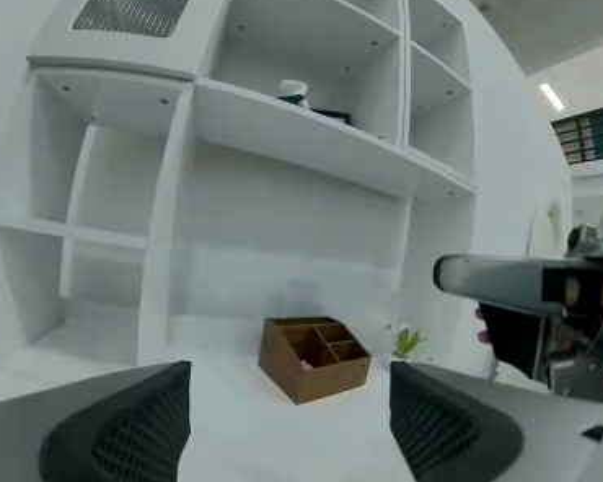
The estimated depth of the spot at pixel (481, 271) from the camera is 12.7 centimeters.
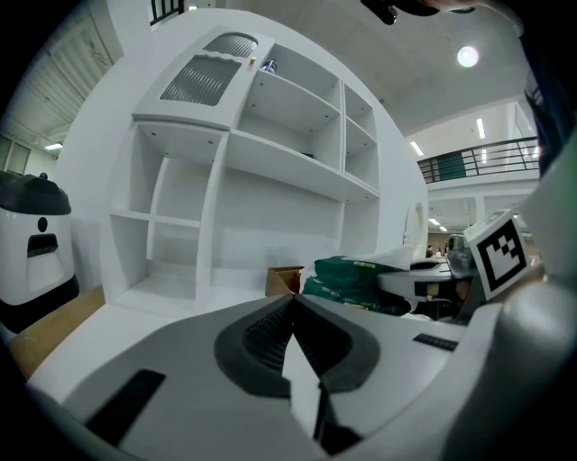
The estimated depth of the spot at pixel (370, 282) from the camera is 17.8 centimeters.
